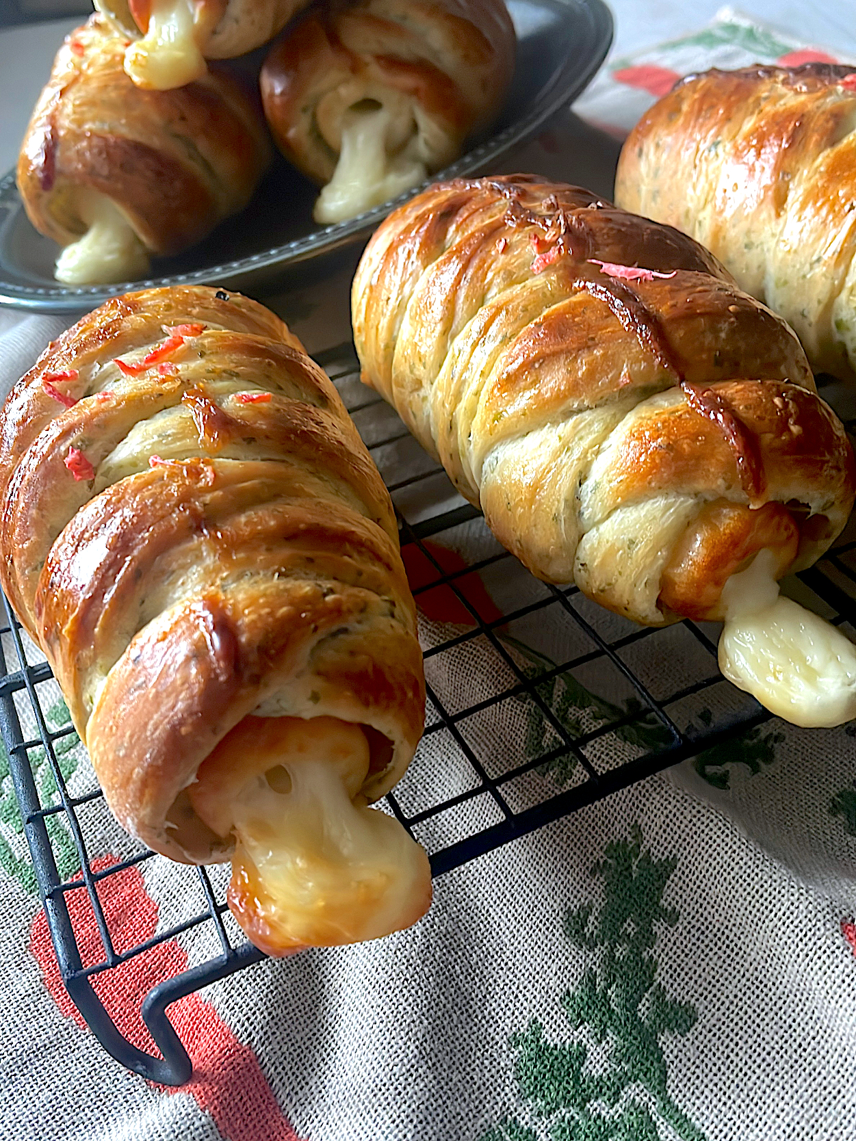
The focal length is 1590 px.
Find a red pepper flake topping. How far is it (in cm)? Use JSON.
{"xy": [629, 271], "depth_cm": 31.7}
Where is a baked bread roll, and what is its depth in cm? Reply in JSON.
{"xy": [131, 160], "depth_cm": 42.1}
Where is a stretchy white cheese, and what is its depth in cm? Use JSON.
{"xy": [312, 835], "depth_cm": 26.8}
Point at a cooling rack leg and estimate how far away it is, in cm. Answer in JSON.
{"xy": [172, 994], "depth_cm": 27.3}
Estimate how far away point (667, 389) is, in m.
0.303
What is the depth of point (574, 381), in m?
0.303
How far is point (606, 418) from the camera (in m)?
0.302
